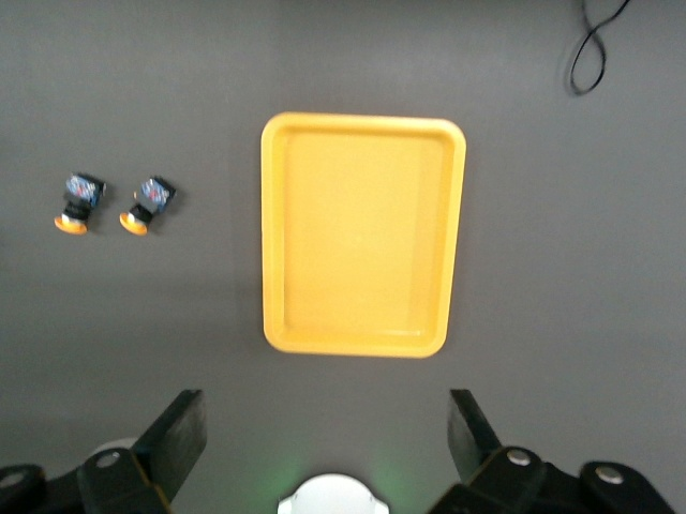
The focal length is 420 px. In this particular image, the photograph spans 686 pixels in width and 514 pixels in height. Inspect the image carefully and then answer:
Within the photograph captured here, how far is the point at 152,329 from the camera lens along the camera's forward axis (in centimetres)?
63.8

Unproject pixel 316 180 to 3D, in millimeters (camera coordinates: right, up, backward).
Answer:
(-40, 108, -572)

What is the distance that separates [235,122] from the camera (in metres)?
0.558

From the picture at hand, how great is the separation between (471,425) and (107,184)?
61.5 cm

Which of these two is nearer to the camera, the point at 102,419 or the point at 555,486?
the point at 555,486

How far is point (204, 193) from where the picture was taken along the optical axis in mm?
584

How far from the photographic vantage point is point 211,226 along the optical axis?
1.954 feet

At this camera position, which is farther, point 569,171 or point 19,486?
point 569,171

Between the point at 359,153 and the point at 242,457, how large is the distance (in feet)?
1.749

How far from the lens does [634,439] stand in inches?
26.51

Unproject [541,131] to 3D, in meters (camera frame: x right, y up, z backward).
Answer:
(0.263, 0.171, -0.554)

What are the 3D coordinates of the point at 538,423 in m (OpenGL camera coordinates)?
(0.312, -0.268, -0.668)

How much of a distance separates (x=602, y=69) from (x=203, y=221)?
575mm

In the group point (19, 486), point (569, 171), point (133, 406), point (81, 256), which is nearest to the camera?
point (19, 486)

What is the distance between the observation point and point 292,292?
0.615 meters

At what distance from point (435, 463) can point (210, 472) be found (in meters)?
0.383

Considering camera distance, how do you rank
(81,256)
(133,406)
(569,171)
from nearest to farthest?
(569,171)
(81,256)
(133,406)

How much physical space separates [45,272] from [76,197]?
14.7 cm

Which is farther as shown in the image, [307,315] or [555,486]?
[307,315]

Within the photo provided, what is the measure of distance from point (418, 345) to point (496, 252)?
17.7cm

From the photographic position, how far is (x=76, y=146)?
0.570 m

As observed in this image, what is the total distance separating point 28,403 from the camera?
675 mm

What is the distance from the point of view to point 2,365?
659 millimetres
